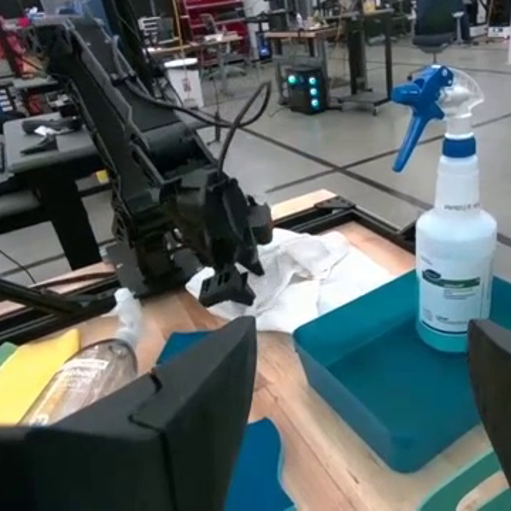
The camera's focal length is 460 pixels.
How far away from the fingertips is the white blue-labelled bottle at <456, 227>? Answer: 39.9 cm.
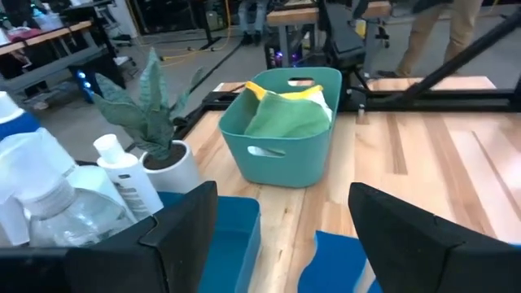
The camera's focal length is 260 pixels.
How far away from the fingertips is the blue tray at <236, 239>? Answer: 31.5 cm.
